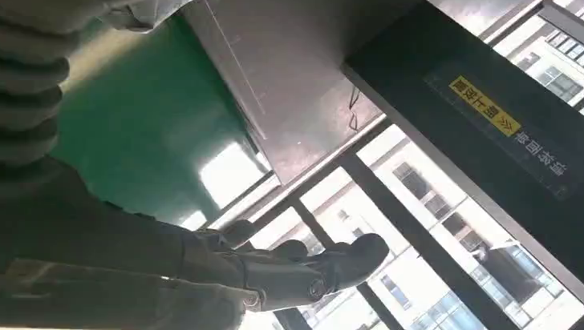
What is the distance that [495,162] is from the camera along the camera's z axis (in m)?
0.416

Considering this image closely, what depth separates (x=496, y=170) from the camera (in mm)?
413

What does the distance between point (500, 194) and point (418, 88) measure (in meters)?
0.170

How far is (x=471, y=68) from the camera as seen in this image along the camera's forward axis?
0.456m

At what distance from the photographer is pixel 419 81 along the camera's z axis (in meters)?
0.471

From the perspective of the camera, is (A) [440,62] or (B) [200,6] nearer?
(B) [200,6]

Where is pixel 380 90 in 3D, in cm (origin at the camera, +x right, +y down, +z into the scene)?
(12.2, -10.3, 47.4)

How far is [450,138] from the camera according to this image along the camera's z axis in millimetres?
441

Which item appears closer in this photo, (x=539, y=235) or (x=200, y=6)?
(x=200, y=6)

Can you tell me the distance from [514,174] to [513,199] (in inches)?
1.19

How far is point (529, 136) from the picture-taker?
1.353 ft

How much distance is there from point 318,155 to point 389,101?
1.047ft

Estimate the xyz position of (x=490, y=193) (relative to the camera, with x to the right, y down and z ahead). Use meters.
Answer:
(0.236, 0.034, 0.408)

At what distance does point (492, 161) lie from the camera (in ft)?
1.369

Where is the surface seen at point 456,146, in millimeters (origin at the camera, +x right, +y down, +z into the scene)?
(209, -24, 435)

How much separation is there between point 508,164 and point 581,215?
89mm

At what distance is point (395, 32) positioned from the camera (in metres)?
0.491

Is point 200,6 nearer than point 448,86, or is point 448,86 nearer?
point 200,6

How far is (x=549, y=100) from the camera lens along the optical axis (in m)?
0.420

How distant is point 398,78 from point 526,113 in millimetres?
163

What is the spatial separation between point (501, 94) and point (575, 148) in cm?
10.3
